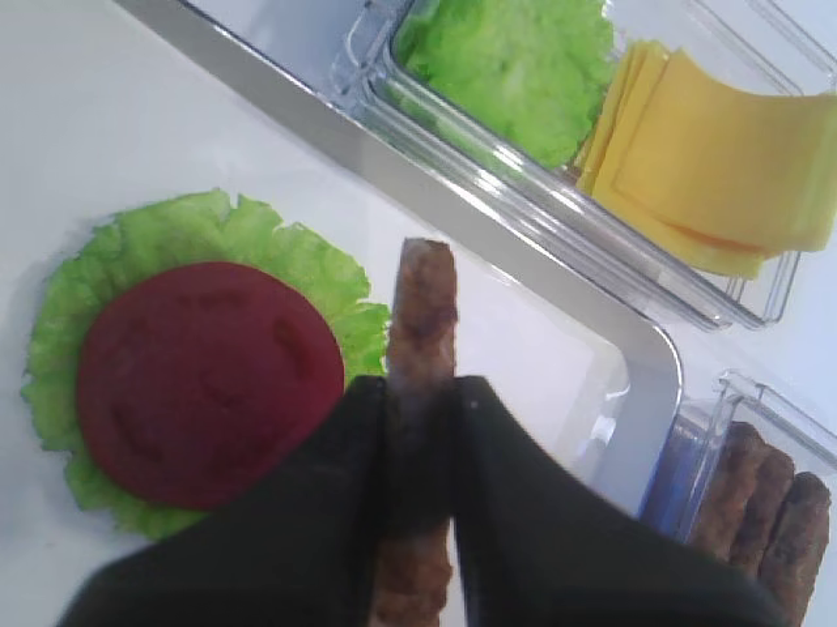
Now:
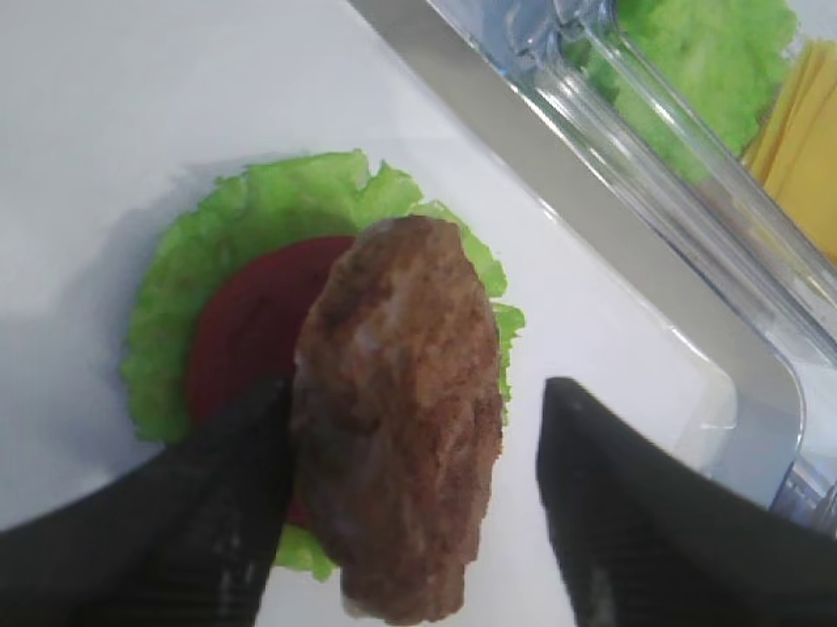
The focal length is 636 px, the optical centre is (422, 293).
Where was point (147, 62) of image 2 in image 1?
[33, 142]
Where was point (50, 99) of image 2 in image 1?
out of view
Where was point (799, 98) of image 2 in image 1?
[628, 93]
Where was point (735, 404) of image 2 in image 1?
[626, 371]
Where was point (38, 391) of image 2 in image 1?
out of view
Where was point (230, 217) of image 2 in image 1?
[108, 258]
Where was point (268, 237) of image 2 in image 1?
[143, 270]
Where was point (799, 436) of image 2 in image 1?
[680, 390]
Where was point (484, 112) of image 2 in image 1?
[339, 144]
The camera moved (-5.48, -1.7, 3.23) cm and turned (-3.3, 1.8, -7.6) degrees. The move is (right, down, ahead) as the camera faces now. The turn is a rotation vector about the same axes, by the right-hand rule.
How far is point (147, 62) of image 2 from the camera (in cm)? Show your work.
Match in image 1: (33, 142)
Lens distortion: small
Corrected for the turn = (33, 142) rotated by (3.3, -1.8, 7.6) degrees = (25, 46)
Shift in x = 25 - 147 = -122 px
Pixels from centre = 25 - 422 = -397 px
Depth = (focal length * move right - pixels from centre * move ahead) / shift = (636 * (-5.48) - (-397) * 3.23) / (-122) = (-3485.28 - (-1282.31)) / (-122) = -2202.97 / (-122) = 18.1 cm
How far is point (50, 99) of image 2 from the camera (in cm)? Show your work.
Match in image 1: out of view, so can't triangulate
Estimated depth ~ 17.4 cm
